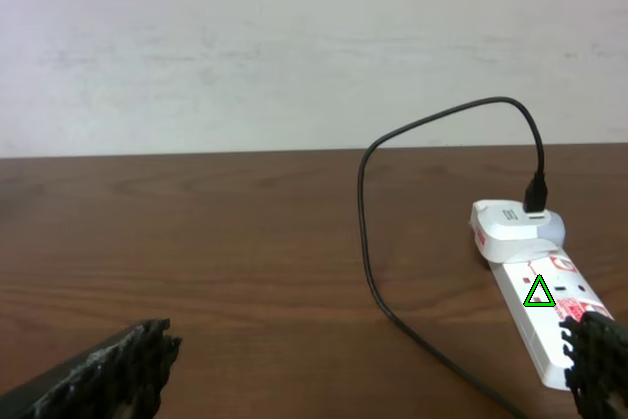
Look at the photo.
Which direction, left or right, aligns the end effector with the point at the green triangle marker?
Confirmed: right.
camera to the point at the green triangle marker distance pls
Depth: 30 cm.
